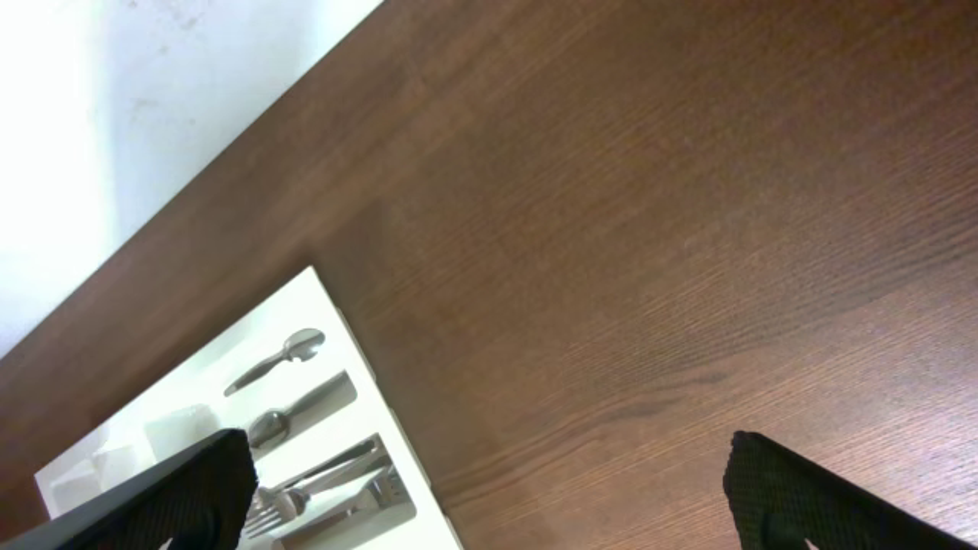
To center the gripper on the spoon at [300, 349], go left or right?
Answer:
The spoon at [300, 349]? left.
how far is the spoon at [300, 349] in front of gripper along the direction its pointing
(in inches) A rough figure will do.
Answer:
About 13 in.
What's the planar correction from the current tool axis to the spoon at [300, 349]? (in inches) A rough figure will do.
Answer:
Move 7 in left and 7 in down.
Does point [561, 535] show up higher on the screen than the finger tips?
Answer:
No.
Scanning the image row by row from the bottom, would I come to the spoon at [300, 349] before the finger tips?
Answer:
No.
